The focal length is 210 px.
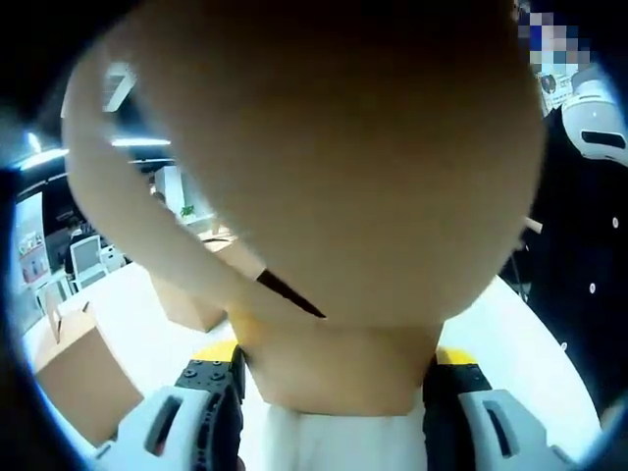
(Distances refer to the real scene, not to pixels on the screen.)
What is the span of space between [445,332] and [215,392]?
0.19 metres

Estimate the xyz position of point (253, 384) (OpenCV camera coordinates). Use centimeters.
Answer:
(-6.0, 10.5, 13.2)

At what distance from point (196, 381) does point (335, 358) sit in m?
0.06

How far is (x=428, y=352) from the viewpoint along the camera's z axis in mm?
77

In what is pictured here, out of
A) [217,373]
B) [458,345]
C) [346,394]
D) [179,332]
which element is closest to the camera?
[217,373]

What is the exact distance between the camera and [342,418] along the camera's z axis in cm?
10.1

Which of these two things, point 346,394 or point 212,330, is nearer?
point 346,394

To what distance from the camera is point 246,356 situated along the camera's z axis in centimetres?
9.3

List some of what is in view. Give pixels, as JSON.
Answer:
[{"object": "brown paper box", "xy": [334, 177]}, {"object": "dark slit", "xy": [289, 292]}]

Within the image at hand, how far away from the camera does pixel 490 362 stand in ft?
0.38

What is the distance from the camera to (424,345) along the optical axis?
75 millimetres

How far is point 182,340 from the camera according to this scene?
0.586 feet

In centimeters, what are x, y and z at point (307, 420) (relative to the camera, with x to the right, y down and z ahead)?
(-1.4, 11.0, 10.2)

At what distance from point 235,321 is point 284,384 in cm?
4.5

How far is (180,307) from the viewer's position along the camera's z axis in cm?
19.2

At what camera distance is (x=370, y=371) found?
8.1 cm

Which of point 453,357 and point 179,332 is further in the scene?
point 179,332

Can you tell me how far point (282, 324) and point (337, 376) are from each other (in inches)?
1.49
